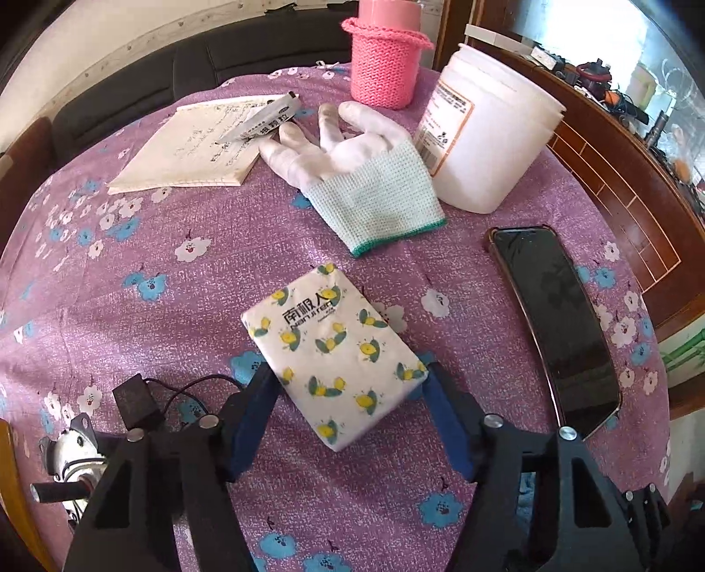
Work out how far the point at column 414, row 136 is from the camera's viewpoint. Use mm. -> roughly 168 millimeters
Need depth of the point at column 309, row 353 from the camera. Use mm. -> roughly 113 millimeters
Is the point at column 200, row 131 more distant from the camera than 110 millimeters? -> yes
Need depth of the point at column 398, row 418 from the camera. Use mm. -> roughly 119 millimeters
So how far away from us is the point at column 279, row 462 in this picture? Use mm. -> roughly 107 millimeters
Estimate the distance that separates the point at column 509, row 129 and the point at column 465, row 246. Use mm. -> roughly 83 millimeters
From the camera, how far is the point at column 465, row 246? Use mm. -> roughly 167 millimeters
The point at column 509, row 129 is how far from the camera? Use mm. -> roughly 114 millimeters
